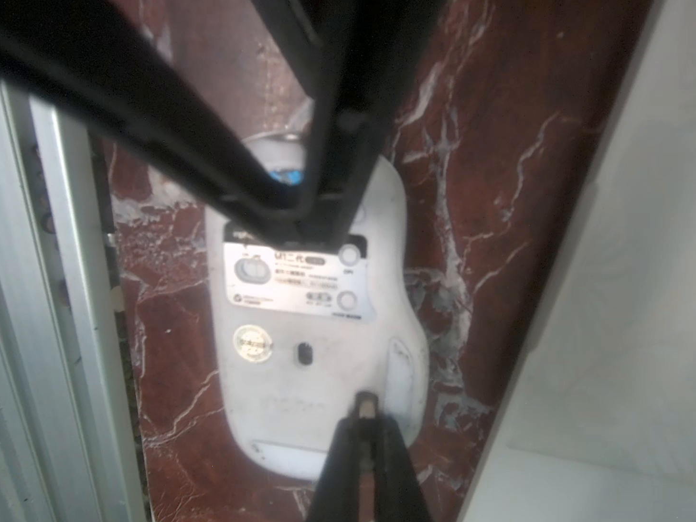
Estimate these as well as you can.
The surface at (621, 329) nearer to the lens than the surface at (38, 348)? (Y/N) Y.
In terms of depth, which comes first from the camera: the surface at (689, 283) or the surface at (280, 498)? The surface at (689, 283).
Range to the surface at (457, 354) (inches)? Roughly 4.8 inches.
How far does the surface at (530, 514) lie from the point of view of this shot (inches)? Roughly 5.3 inches.
